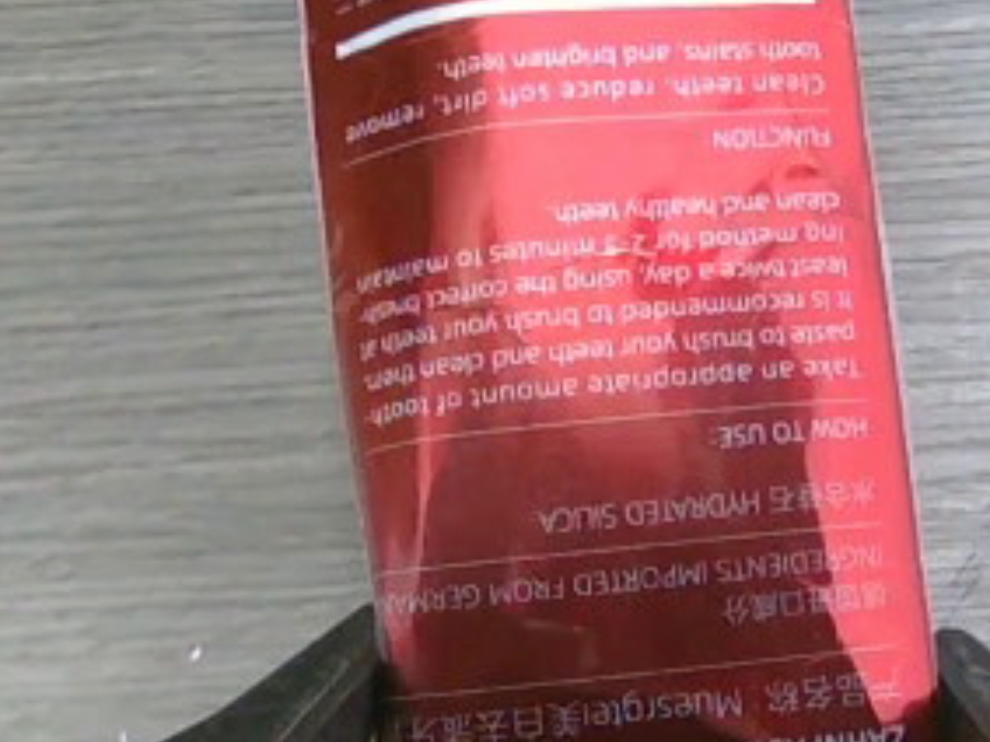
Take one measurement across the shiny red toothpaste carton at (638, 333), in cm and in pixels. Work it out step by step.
Real span ~ 5.4 cm
Edges: (341, 355), (886, 316)
Span in the image = sqrt((886 - 341)**2 + (355 - 316)**2) = 546 px
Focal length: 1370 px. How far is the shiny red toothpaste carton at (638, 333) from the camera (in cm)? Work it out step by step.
Depth = focal length * real span / span in the image = 1370 * 5.4 / 546 = 13.5 cm
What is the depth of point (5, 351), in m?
0.213
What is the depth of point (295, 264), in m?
0.214
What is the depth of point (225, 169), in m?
0.212
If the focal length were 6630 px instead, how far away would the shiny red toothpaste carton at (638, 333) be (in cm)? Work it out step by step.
Depth = focal length * real span / span in the image = 6630 * 5.4 / 546 = 65.6 cm
